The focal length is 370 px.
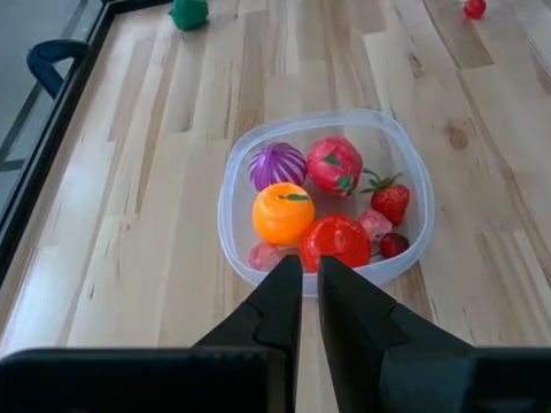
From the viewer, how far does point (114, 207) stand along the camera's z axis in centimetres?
41.0

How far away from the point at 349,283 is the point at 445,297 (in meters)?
0.236

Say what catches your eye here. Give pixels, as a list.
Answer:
- clear tupperware (245, 172)

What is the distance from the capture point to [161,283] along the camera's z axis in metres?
0.343

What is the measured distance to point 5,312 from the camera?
35.8 centimetres

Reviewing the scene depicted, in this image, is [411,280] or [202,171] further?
[202,171]

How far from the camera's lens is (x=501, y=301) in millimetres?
274

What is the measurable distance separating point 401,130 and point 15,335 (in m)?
0.425

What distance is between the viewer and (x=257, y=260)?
13.02 inches

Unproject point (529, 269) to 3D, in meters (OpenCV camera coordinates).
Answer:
(0.198, 0.049, 0.283)

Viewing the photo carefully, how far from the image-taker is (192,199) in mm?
393

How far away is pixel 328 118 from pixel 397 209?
0.528 ft

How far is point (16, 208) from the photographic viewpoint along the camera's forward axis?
417mm

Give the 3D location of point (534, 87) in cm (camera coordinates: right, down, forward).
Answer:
(27.3, -12.5, 38.4)

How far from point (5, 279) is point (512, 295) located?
468 millimetres

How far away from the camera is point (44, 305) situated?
355mm

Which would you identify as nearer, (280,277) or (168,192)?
(280,277)

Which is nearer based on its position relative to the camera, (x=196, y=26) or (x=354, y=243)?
(x=354, y=243)
